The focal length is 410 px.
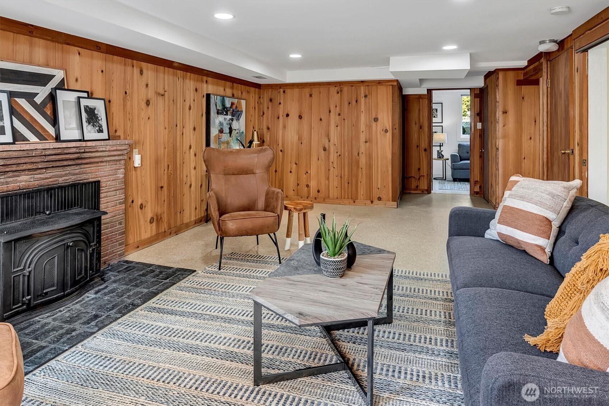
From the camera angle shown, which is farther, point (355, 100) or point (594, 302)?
point (355, 100)

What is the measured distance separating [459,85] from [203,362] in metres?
7.17

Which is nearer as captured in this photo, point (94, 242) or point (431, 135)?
point (94, 242)

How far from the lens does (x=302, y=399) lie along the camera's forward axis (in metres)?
1.75

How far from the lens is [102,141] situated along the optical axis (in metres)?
3.46

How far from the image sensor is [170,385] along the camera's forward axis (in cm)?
185

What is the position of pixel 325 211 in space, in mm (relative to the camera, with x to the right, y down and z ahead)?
(339, 131, 6480)

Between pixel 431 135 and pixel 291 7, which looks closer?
pixel 291 7

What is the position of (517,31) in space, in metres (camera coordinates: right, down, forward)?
(2.14, -1.72, 4.11)

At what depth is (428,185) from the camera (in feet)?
28.1

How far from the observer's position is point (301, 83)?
6980mm

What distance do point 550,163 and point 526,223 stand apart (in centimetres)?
320

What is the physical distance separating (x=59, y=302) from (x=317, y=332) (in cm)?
178

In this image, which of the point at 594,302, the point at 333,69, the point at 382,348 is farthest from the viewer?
the point at 333,69

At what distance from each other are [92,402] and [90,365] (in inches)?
13.1

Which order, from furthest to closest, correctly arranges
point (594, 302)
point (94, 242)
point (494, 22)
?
point (494, 22)
point (94, 242)
point (594, 302)

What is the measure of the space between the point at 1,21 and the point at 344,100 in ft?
16.3

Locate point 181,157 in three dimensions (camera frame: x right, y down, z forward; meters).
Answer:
(-1.50, -0.56, 4.98)

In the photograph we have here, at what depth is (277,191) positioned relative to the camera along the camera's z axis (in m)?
4.03

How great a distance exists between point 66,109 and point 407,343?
3087 millimetres

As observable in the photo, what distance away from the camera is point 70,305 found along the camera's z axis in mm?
2764

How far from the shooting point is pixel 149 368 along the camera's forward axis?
6.50ft

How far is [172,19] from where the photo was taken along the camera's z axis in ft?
11.8
